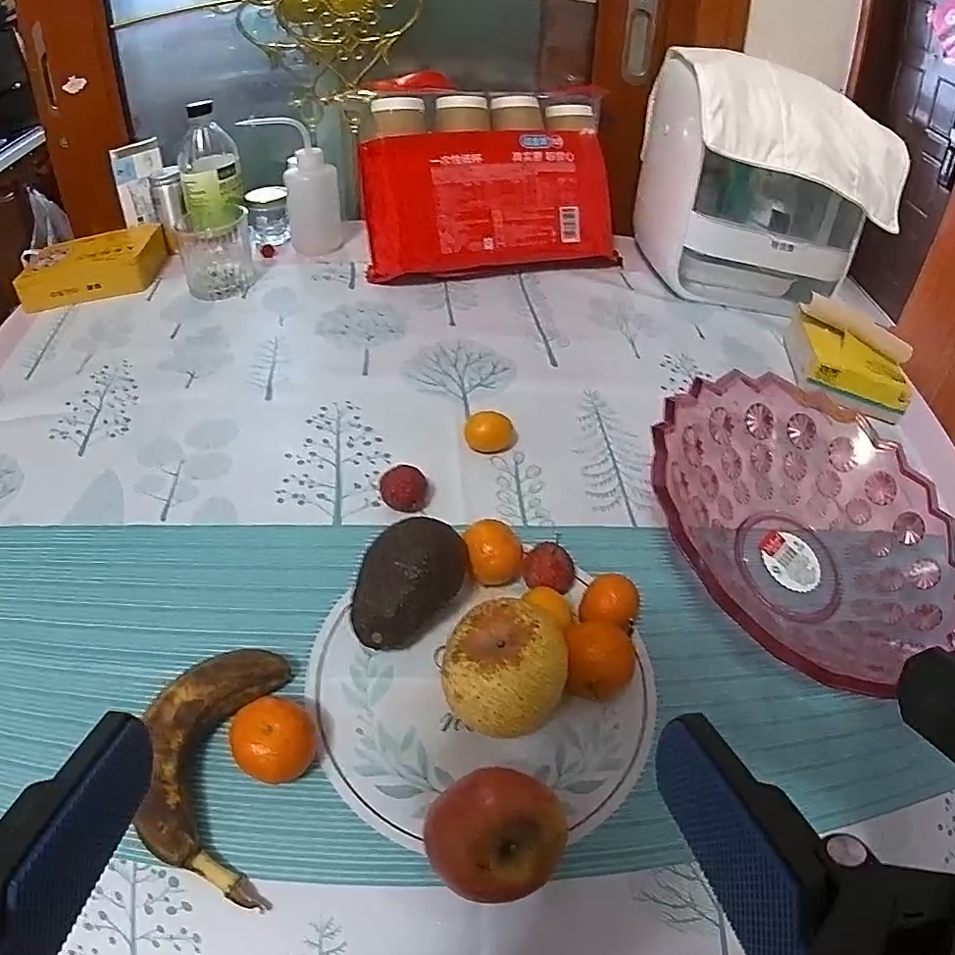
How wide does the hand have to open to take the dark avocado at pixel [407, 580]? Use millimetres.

About 57 mm.

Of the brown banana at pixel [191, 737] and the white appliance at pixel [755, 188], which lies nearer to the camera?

The brown banana.

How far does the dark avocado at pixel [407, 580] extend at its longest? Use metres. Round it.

About 0.08 m.

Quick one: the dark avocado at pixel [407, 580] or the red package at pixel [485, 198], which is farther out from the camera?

The red package.

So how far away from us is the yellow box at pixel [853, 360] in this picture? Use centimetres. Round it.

About 46 cm.

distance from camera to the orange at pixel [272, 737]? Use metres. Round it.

About 0.28 m.

